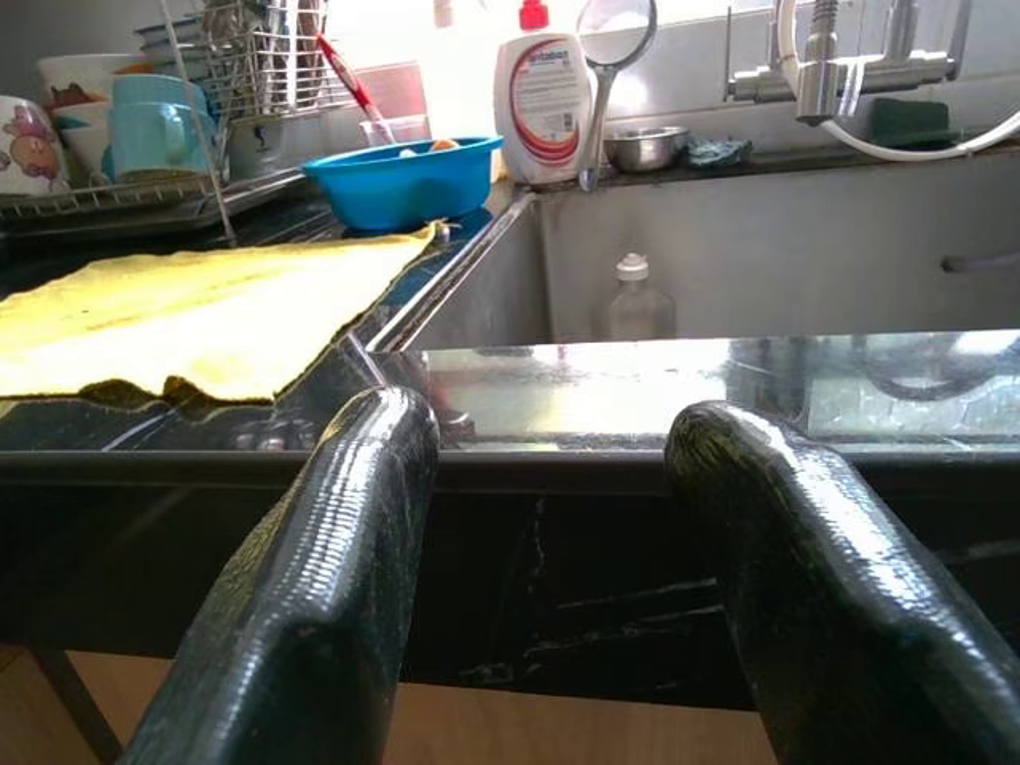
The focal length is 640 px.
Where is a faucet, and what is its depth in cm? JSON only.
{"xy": [904, 67], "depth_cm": 56.7}
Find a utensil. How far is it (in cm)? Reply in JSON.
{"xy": [614, 27], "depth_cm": 62.6}
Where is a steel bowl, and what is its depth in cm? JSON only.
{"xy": [646, 150], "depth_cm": 62.7}
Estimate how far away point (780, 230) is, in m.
0.638
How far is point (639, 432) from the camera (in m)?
0.192
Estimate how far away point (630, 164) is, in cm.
63.9
